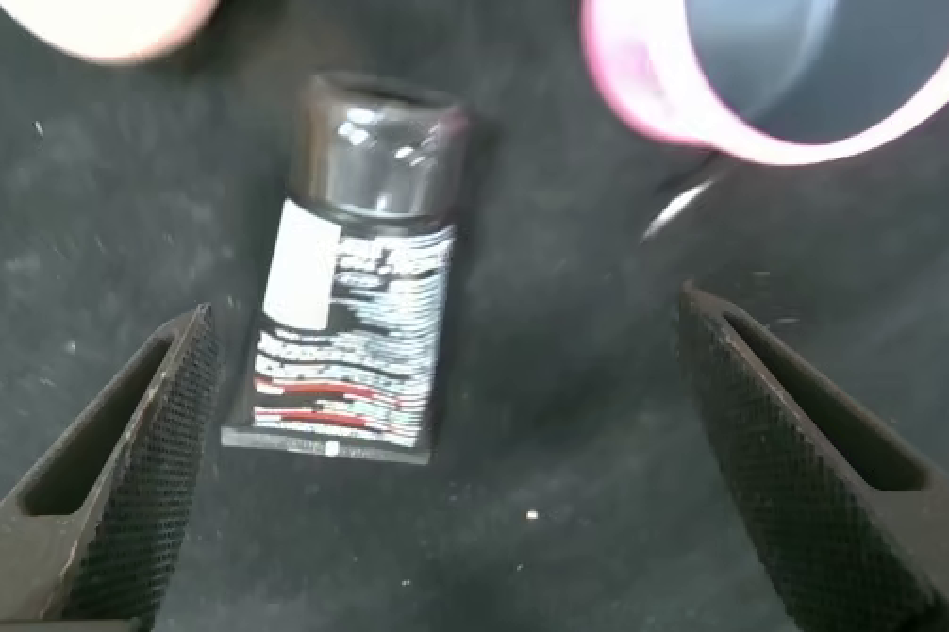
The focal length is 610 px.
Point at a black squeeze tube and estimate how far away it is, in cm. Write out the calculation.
Location: (334, 402)
Opposite edges: (325, 453), (368, 78)
Apparent size = sqrt((368 - 325)^2 + (453 - 78)^2) = 377 px
Physical size ≈ 12.9 cm
Distance from the camera = focal length * physical size / apparent size = 610 * 12.9 / 377 = 20.9 cm
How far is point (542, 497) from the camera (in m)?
0.24
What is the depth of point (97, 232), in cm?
19.6
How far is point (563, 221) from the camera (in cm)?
20.6
